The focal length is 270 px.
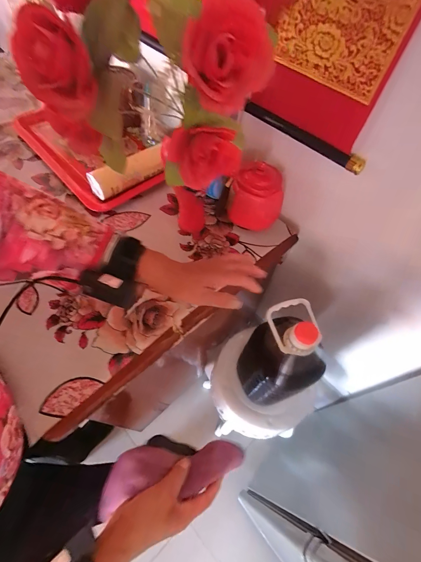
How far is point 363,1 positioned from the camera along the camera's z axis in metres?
0.316

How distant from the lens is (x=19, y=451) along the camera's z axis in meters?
0.394

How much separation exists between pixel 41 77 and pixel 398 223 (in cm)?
52.1

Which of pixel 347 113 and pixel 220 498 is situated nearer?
pixel 347 113

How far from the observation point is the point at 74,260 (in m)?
0.336

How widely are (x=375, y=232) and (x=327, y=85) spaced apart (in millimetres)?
259

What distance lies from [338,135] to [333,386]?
753mm

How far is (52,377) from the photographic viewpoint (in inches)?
16.17

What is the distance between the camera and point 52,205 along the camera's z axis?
1.038 feet

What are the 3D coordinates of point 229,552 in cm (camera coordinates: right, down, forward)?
(7.3, 104.6, 102.3)

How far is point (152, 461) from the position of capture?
35.8cm

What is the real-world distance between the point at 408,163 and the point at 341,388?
0.704 m

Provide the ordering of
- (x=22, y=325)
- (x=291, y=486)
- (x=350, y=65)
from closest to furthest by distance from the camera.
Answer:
1. (x=350, y=65)
2. (x=22, y=325)
3. (x=291, y=486)

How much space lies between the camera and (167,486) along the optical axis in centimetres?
33.9

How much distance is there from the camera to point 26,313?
1.523 feet

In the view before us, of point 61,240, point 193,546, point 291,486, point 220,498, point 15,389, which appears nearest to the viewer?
point 61,240

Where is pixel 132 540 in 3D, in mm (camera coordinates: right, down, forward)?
(-86, 284, 292)

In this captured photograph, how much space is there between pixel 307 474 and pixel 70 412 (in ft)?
2.830

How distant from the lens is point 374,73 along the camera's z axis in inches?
13.76

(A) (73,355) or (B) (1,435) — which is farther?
(A) (73,355)

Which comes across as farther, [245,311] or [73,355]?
[245,311]

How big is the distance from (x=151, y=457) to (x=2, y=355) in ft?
0.926

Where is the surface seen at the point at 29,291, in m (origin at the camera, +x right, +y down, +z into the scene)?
(-0.321, 0.019, 0.483)
